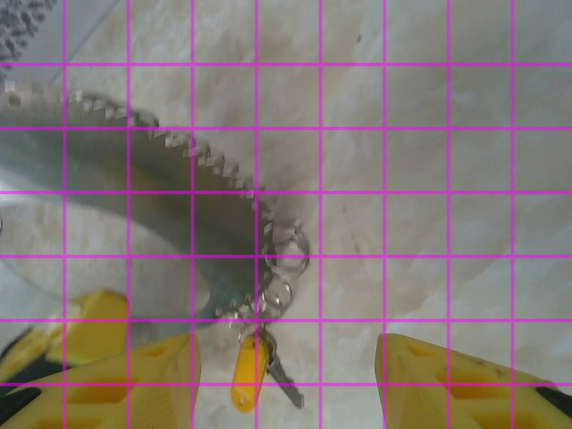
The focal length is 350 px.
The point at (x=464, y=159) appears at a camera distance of 170 mm.
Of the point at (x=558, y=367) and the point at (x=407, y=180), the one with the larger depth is the point at (x=407, y=180).
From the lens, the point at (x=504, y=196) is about 157 mm away.
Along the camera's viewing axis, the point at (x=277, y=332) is 220 mm out.
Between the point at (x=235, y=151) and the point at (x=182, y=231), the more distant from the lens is the point at (x=235, y=151).
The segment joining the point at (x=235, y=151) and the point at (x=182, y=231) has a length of 103 mm.
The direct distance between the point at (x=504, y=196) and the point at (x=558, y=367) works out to 73 mm.
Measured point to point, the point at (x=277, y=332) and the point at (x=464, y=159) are 145 mm apart.
